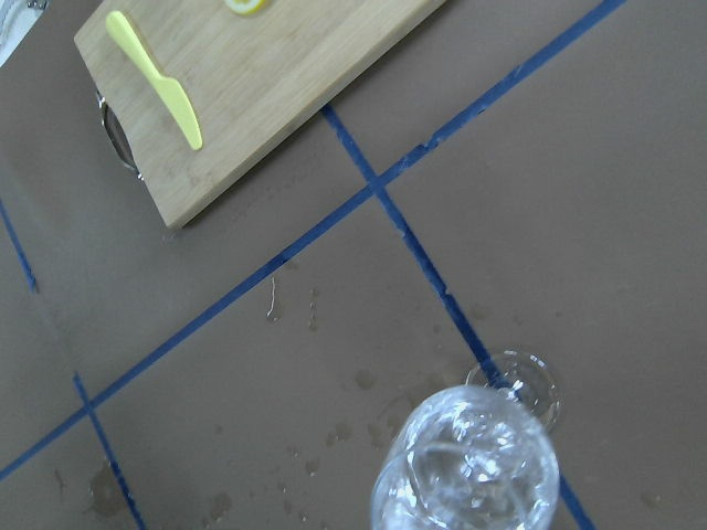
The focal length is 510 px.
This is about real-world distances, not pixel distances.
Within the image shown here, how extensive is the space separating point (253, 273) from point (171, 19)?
250 millimetres

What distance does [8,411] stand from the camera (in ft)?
2.005

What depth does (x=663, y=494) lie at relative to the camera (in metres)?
0.338

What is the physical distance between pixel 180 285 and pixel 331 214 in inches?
6.96

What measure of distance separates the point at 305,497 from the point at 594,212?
33.3 centimetres

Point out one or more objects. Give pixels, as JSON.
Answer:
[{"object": "clear stemmed wine glass", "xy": [471, 469]}]

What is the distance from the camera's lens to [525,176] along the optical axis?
37.0 cm

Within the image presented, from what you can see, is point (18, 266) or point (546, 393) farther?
point (18, 266)

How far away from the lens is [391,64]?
16.11 inches

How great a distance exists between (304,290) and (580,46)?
281 mm

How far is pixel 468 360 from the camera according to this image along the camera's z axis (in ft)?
1.276

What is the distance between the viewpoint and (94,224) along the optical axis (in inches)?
21.48

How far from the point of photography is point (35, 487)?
1.946ft

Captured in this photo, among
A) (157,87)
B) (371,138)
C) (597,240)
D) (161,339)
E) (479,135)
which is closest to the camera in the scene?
(597,240)

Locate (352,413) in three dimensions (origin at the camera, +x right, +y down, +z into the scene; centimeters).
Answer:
(-0.2, 12.6, 42.8)

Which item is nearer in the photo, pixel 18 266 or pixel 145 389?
pixel 145 389

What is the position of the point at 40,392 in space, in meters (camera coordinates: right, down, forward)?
(-0.362, 0.149, 0.586)

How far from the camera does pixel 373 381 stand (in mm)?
420
